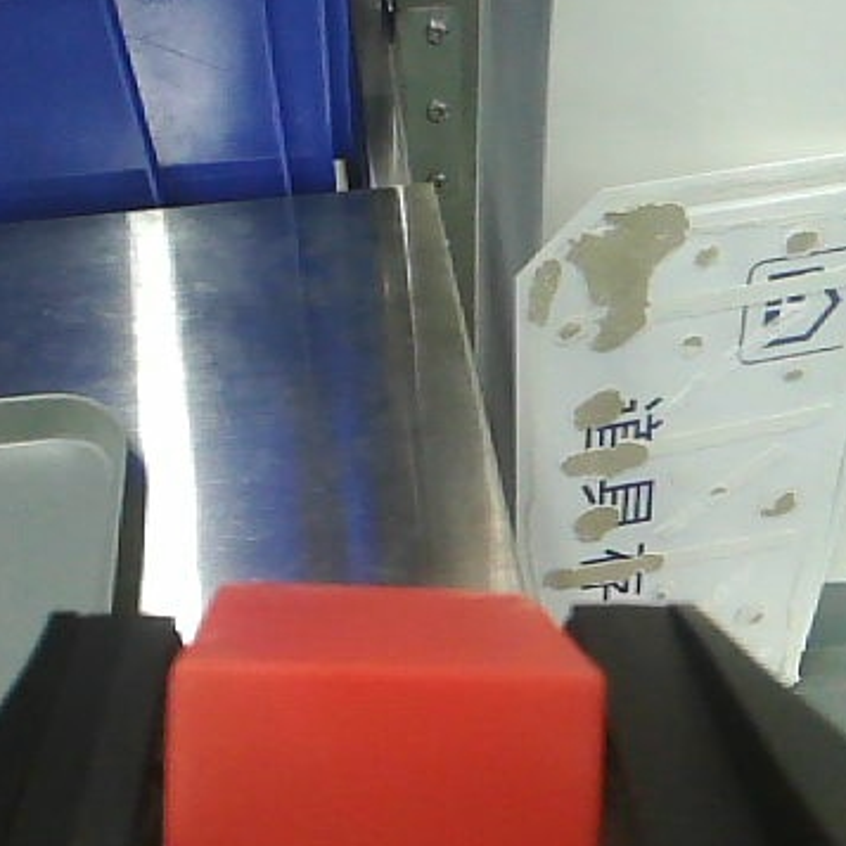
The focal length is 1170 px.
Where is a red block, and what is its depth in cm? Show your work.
Position in the image: (375, 707)
Endpoints: (167, 780), (605, 780)
Size in the image = 605 - 167 = 438 px
Real size ≈ 3.2 cm
Distance from the camera = focal length · real size / size in the image = 1170 · 3.2 / 438 = 8.5 cm
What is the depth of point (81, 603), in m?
0.387
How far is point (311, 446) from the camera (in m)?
0.429
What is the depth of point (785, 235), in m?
0.863
